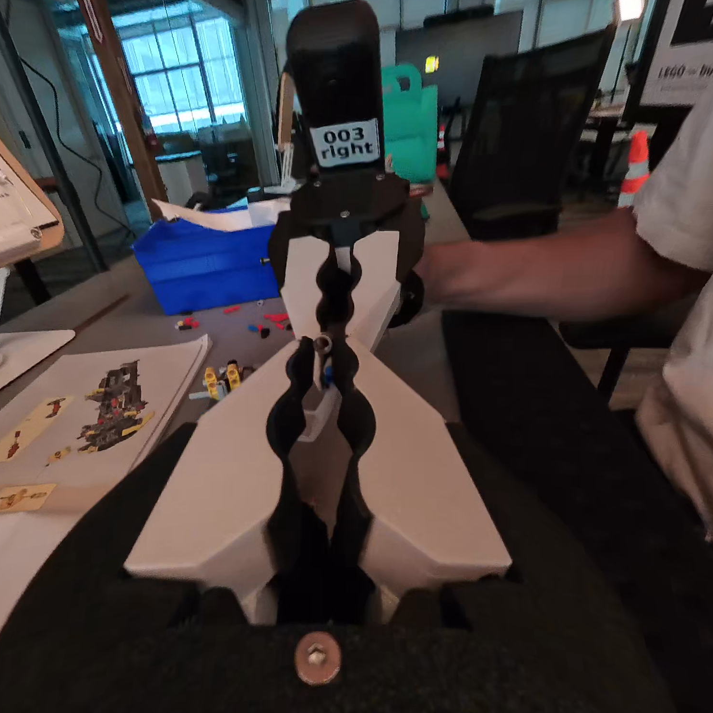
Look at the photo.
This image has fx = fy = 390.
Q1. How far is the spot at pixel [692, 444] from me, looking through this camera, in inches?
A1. roughly 11.2 inches

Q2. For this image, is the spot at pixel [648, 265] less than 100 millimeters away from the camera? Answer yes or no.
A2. no

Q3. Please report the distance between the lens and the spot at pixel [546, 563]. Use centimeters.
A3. roughly 6.5 centimeters

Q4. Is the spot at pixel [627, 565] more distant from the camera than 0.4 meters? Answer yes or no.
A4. no

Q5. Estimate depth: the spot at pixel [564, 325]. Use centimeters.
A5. roughly 45.0 centimeters

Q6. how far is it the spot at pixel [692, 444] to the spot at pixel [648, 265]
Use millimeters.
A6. roughly 156 millimeters

